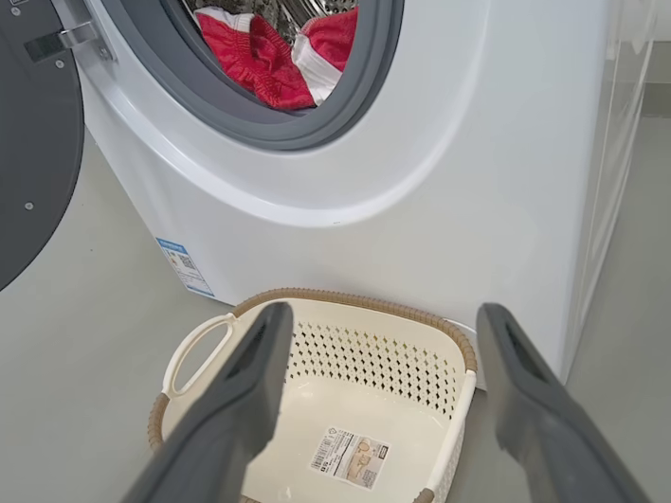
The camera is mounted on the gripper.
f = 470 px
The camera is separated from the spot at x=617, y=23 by 0.240 metres.
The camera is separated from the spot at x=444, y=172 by 0.348 metres.
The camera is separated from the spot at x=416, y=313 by 0.467 metres.
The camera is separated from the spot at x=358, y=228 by 0.445 metres.
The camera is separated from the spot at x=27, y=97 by 0.459 metres.
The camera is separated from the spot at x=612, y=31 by 0.238 metres.
